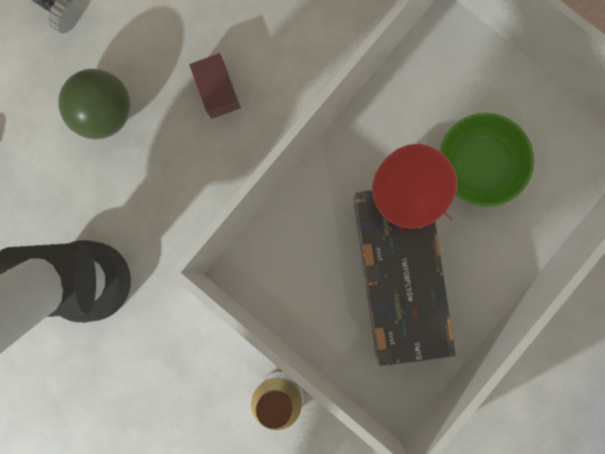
Work out how far the bowl at (489, 158) is from the camera's viewpoint. (in m) Tell me briefly. I'd say 0.735 m.
Give me the range from the camera to the ball at (94, 103). (in m) Tell me briefly. 0.694 m, roughly.
what is distance of the bottle at (277, 401) to the camera
(in m) Tell me briefly. Close to 0.631 m.
